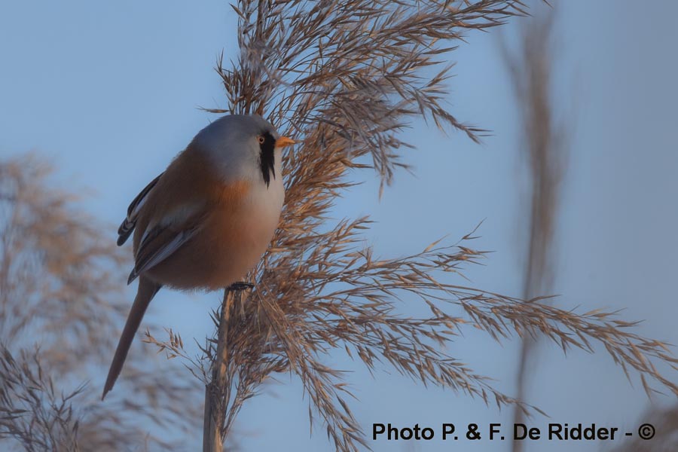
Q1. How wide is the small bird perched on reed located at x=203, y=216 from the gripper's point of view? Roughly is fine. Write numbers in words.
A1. Five centimetres.

